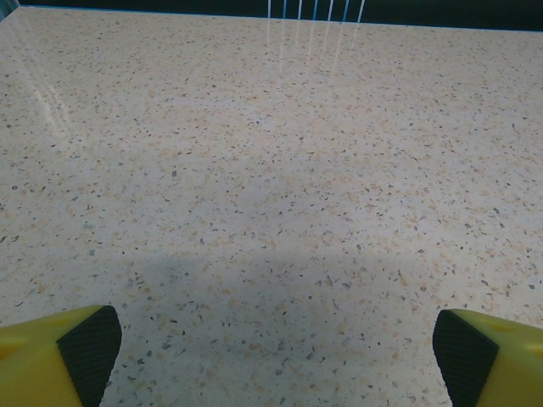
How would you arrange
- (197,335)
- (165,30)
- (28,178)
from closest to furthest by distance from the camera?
(197,335), (28,178), (165,30)

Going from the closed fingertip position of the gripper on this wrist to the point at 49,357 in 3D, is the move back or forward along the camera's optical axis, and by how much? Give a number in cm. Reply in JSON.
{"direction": "back", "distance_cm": 2.6}

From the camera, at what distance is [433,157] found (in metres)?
0.241

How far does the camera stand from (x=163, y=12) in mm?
383

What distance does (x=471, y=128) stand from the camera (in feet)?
0.864

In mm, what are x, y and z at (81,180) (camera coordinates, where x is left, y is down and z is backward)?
(124, -15, -214)

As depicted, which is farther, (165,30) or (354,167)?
(165,30)

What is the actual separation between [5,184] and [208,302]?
15.7 cm

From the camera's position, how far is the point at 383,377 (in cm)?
14.8

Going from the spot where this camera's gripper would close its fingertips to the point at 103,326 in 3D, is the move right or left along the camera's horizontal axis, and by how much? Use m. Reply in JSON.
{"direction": "left", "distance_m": 0.046}

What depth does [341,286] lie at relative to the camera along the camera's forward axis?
175mm

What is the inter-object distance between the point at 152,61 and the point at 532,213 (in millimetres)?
328

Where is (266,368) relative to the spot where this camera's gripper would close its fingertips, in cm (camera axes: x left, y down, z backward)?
(0.3, 4.1, -5.6)

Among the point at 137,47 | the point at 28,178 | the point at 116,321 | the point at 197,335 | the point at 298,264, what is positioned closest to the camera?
the point at 116,321

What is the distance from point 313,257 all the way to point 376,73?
21.2 cm

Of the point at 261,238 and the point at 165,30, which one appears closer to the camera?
the point at 261,238

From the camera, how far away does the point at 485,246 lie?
19.4 cm

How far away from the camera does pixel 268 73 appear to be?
0.991ft

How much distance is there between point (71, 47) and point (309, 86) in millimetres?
236

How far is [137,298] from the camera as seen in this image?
0.546 feet

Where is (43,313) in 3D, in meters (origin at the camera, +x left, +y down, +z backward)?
(0.112, 0.054, -0.160)

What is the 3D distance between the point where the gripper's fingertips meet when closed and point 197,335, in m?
0.079

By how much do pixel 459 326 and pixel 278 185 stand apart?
0.149 m

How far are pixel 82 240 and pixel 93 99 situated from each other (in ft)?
0.456

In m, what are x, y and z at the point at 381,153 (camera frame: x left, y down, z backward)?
(-0.080, -0.036, -0.240)

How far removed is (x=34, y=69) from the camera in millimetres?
292
